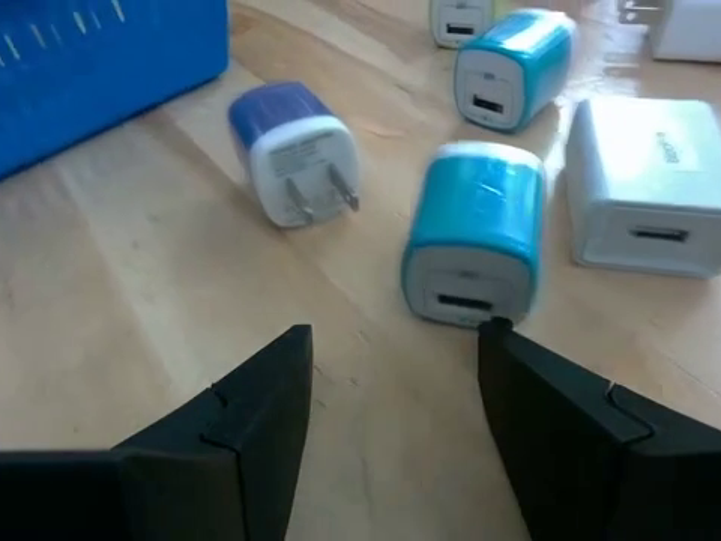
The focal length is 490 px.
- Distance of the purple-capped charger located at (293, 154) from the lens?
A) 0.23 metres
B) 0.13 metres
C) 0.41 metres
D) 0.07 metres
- B)
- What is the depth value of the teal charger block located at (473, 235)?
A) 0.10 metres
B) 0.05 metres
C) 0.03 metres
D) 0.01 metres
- A)
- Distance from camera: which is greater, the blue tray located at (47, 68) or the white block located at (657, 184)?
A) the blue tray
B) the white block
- A)
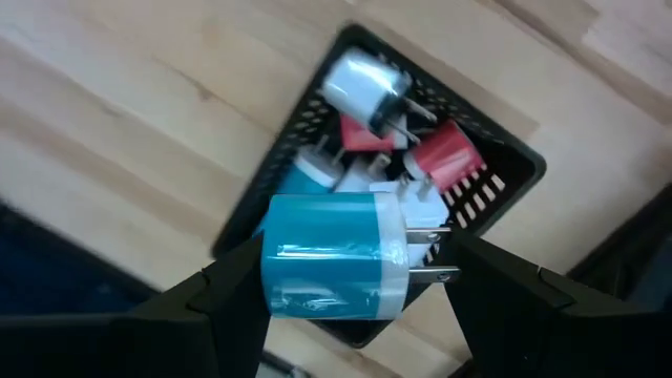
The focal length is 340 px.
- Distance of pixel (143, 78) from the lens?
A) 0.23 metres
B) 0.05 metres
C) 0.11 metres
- A)
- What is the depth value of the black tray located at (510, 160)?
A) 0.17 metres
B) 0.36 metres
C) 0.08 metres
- A)
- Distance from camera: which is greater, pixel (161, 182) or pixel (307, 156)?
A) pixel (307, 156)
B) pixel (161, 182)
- B)
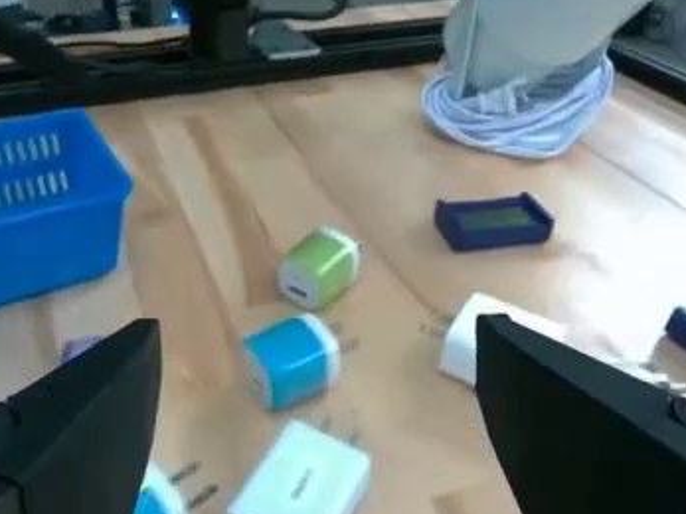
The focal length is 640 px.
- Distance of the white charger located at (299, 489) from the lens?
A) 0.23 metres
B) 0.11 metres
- A)
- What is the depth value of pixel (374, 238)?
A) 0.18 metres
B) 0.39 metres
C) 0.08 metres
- B)
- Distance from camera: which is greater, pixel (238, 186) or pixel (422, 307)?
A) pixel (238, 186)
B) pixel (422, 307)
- A)
